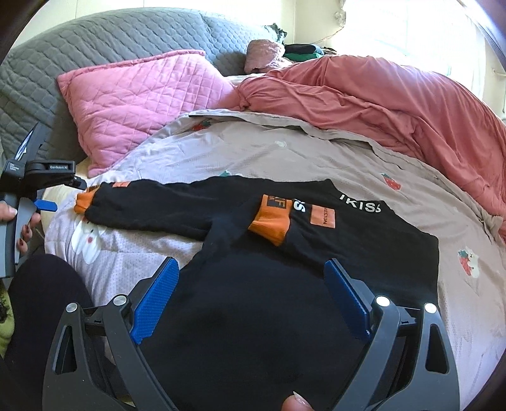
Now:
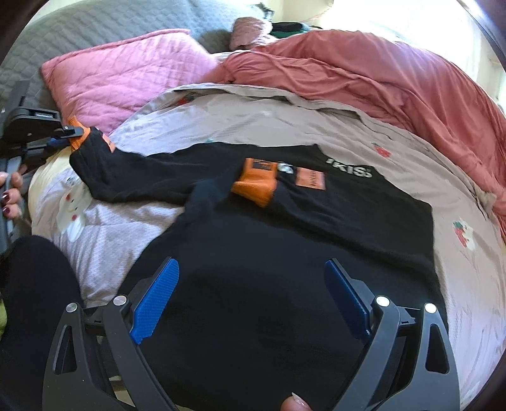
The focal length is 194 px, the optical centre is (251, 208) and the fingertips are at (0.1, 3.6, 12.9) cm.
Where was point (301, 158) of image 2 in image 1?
[314, 195]
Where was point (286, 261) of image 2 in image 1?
[297, 299]
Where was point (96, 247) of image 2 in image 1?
[114, 273]
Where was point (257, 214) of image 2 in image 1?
[272, 253]
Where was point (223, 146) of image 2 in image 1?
[240, 181]
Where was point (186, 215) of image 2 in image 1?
[204, 253]
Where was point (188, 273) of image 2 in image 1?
[204, 311]
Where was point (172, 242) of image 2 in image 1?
[189, 279]
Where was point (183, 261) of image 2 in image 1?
[199, 299]
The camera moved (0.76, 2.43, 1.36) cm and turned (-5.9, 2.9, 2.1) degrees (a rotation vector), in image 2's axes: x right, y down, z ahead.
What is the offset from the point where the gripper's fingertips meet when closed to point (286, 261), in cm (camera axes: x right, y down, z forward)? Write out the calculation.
In image 1: (297, 299)
Lens distortion: too large to triangulate
Depth ≈ 19.7 cm
Right of the camera ≈ 3.8 cm
Down from the camera ≈ 5.7 cm
From the fingertips = (right, down, depth) − fingertips = (3.8, 5.7, 19.7) − (0.1, 3.6, 12.9) = (3.7, 2.1, 6.8) cm
Between the fingers? no
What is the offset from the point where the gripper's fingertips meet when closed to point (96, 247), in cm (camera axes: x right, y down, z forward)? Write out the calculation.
In image 1: (114, 273)
Lens distortion: too large to triangulate
Depth ≈ 19.8 cm
Right of the camera ≈ -20.9 cm
Down from the camera ≈ 5.3 cm
From the fingertips = (right, down, depth) − fingertips = (-20.9, 5.3, 19.8) − (0.1, 3.6, 12.9) = (-21.0, 1.7, 6.9) cm
Between the fingers? no
